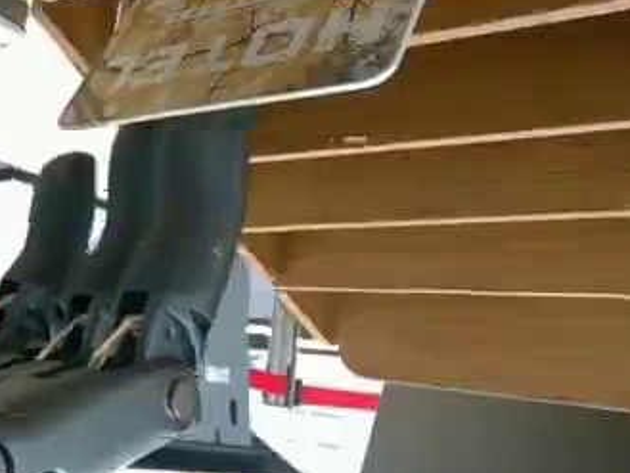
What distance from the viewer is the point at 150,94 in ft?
0.373

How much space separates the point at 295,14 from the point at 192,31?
1.8 centimetres

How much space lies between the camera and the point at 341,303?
240 millimetres

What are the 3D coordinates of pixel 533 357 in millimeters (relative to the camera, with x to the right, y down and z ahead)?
(50, 28, 216)

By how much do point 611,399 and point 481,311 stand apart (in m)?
0.035

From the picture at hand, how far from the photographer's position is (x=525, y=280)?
0.627ft

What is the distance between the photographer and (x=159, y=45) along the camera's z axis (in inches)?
4.81

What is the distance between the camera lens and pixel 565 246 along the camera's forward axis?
190 mm

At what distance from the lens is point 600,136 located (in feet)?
0.547

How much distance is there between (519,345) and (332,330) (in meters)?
0.049

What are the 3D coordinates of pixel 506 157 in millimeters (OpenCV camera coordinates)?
(36, -16, 174)

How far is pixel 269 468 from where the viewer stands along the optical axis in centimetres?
163.4

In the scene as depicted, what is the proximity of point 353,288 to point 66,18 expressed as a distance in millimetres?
96

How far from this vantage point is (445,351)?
226 millimetres

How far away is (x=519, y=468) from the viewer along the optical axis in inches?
10.94

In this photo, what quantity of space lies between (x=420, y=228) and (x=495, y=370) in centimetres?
4.1

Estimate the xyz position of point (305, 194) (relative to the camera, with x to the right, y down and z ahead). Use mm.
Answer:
(-3, -10, 196)
